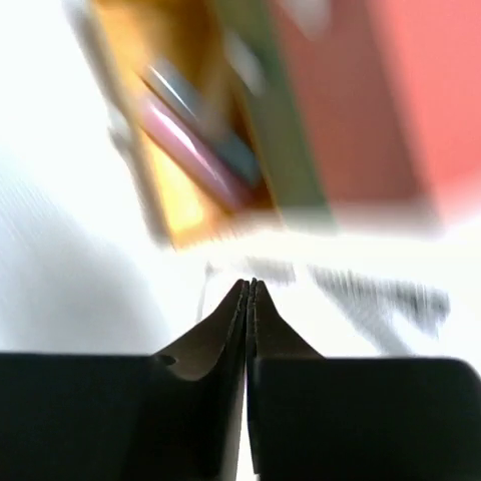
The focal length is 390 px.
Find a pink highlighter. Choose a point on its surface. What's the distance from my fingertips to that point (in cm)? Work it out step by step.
Where the fingertips would meet: at (250, 290), depth ~ 14.9 cm
Pink highlighter: at (160, 122), depth ~ 30.3 cm
Ahead = object depth - fingertip depth = 30.3 - 14.9 = 15.4 cm
Right of the fingertips ~ -7.6 cm
Down from the fingertips ~ -11.2 cm
Straight-line distance = sqrt(ahead**2 + right**2 + down**2) = sqrt(15.4**2 + (-7.6)**2 + (-11.2)**2) = 20.5 cm
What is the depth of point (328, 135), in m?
0.169
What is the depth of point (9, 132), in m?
0.275
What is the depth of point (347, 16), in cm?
13.0
